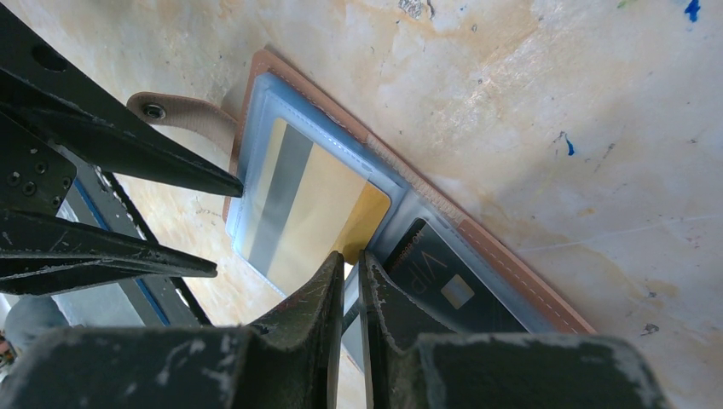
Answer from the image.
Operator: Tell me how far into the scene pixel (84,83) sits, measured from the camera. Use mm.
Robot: 128
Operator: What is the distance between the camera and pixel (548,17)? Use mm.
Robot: 87
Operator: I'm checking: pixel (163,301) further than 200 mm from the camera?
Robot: yes
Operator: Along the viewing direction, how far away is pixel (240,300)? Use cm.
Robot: 23.9
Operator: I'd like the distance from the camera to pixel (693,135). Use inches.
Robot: 3.1
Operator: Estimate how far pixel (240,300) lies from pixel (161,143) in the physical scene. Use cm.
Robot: 12.9
